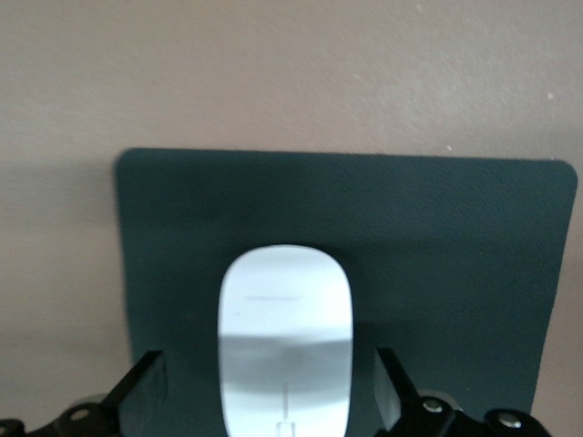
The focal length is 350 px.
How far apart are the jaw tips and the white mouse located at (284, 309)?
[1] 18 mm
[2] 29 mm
2
